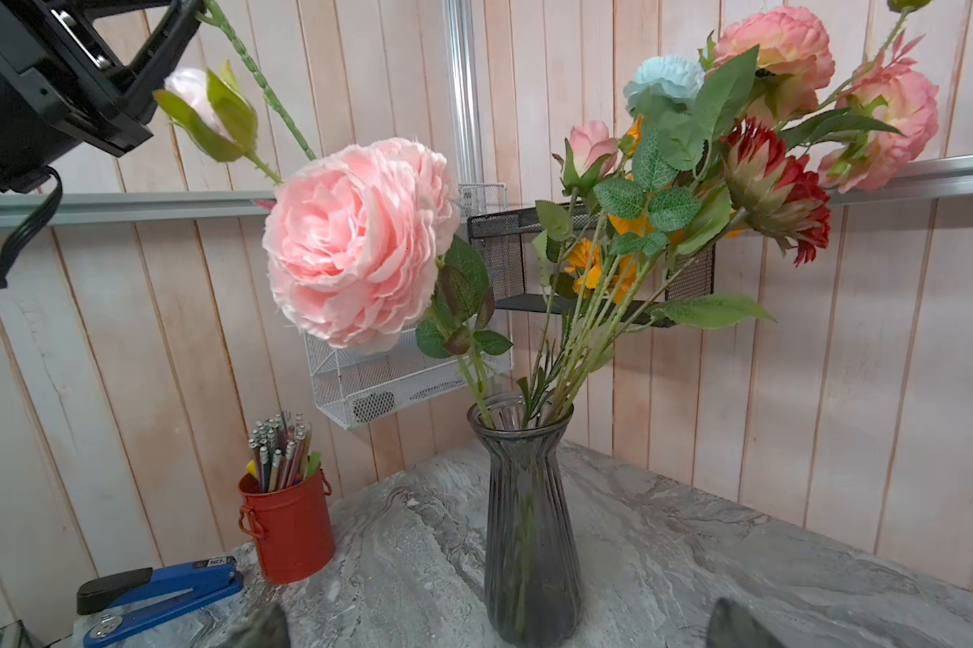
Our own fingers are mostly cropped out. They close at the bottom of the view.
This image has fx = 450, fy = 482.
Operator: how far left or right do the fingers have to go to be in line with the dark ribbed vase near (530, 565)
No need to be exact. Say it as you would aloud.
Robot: twenty-three millimetres right
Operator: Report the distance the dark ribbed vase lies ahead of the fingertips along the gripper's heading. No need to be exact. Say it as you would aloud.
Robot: two hundred thirty-one millimetres
